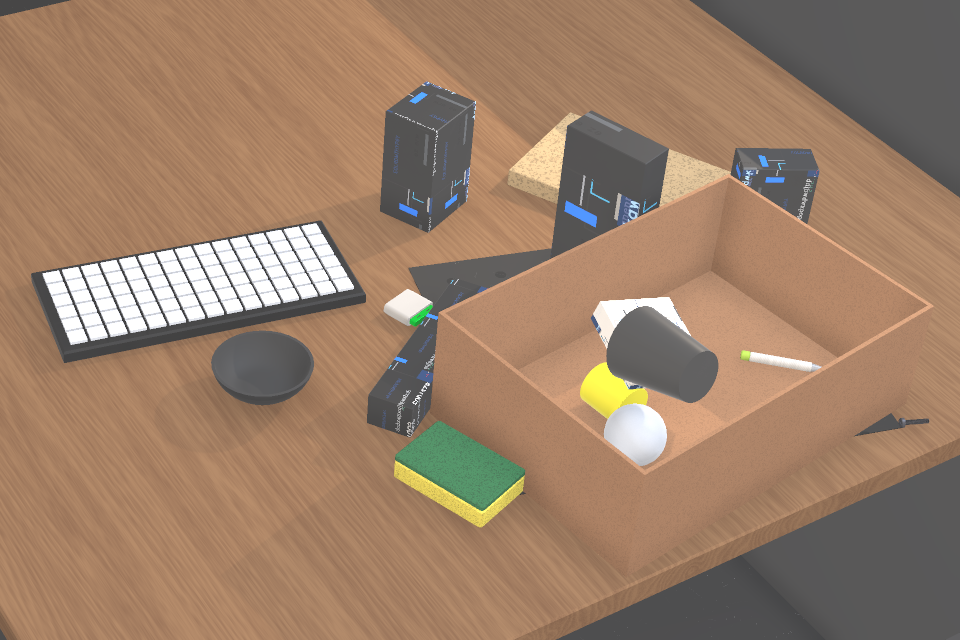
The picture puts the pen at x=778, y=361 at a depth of 6.1 feet.
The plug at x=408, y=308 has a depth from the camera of 6.2 feet.
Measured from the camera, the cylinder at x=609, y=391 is 5.8 feet away.
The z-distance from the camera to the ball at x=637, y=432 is 5.6 feet.
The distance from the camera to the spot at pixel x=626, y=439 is 5.6 feet.
